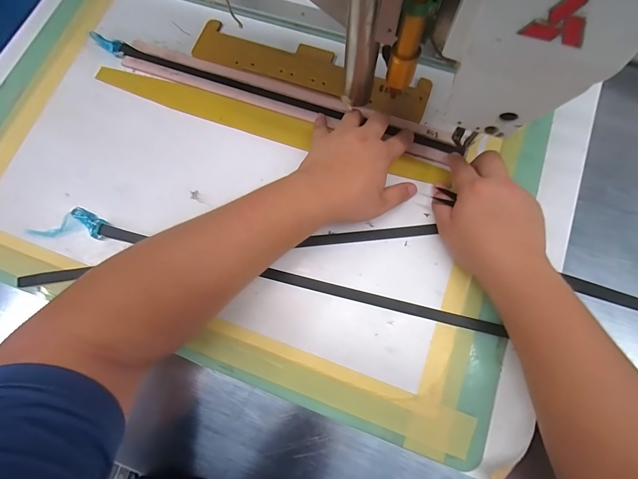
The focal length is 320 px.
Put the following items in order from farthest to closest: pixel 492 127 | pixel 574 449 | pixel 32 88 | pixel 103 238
1. pixel 32 88
2. pixel 103 238
3. pixel 492 127
4. pixel 574 449

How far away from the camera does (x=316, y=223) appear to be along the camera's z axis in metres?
0.30

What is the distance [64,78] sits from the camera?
1.443ft

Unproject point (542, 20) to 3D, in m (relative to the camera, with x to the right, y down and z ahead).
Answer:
(0.137, -0.133, 0.196)

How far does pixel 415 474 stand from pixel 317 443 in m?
0.10

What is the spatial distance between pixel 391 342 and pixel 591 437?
168 millimetres

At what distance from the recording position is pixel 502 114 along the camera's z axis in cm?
28.5

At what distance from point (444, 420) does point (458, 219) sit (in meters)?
0.20

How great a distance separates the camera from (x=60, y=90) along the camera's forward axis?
1.430ft

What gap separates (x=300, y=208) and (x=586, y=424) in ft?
0.93

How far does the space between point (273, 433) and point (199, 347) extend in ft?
0.38

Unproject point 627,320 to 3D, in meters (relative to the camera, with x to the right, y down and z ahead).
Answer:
(0.329, 0.087, 0.342)

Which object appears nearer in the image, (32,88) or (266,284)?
(266,284)

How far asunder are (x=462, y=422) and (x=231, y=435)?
0.767 feet

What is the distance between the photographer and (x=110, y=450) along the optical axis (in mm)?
228

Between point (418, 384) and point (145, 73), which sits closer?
point (418, 384)

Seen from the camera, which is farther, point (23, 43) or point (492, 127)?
point (23, 43)

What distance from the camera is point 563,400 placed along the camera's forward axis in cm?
26.3

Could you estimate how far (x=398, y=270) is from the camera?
36.4cm

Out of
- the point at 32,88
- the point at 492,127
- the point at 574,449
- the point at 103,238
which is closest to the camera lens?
the point at 574,449

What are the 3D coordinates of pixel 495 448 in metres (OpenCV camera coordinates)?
(0.171, 0.203, 0.311)

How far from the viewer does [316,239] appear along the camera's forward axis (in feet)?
1.23

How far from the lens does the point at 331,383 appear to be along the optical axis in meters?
0.33
